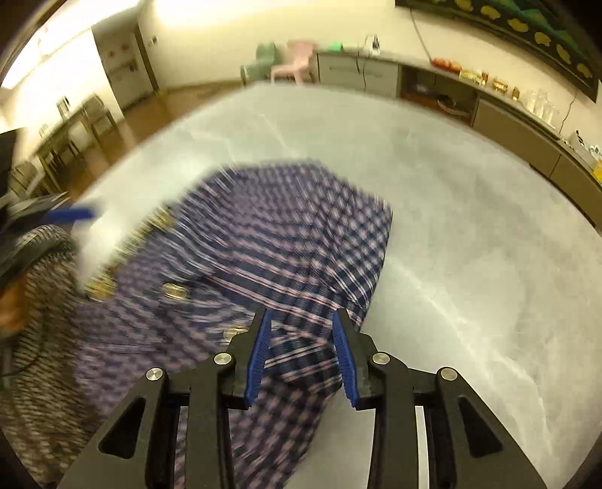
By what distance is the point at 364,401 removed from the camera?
64mm

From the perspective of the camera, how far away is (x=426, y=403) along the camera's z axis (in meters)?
0.061

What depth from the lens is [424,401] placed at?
6.1 cm
